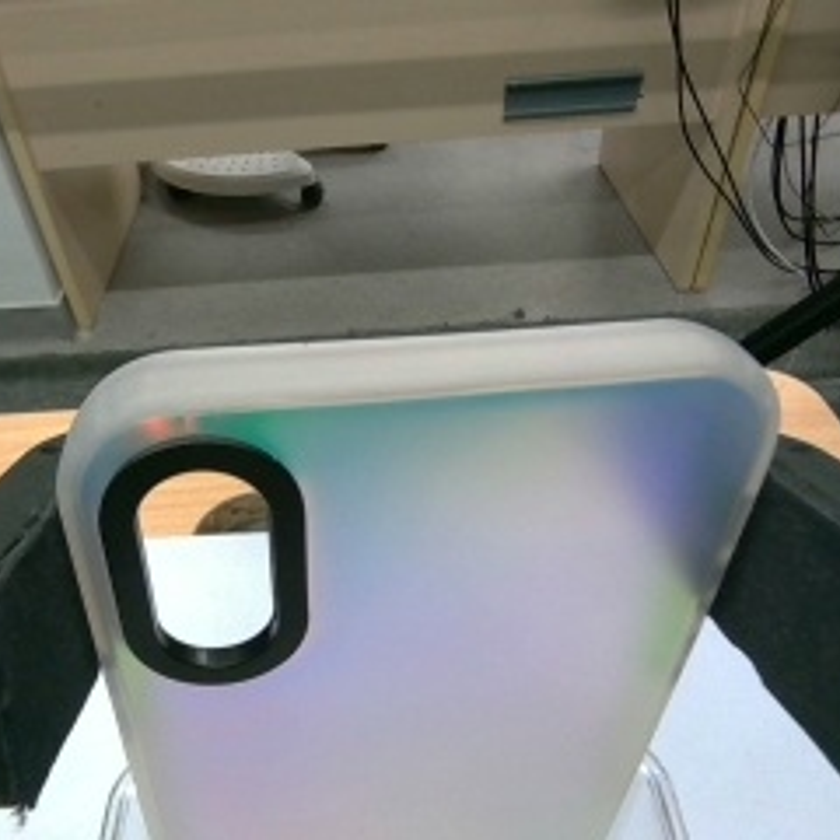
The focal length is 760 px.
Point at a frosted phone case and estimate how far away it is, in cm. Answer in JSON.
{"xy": [505, 477], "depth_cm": 7.3}
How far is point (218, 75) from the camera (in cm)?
117.8
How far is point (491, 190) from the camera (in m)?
1.82
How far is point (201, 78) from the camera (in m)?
1.18
